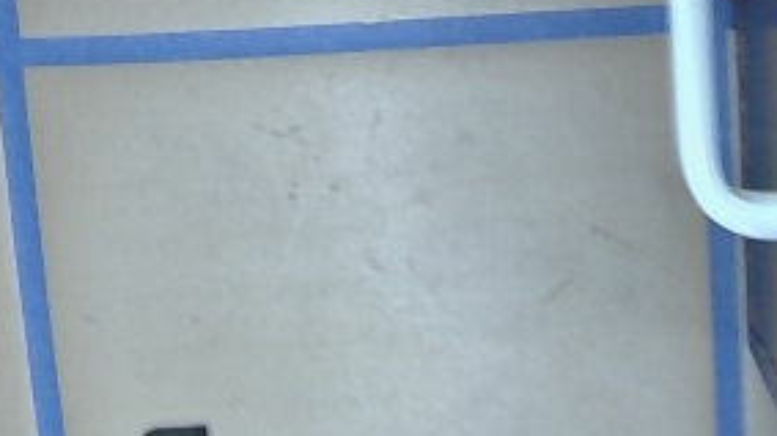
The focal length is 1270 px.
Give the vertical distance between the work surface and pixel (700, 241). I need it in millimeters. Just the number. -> 0
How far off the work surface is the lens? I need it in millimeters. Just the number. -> 426
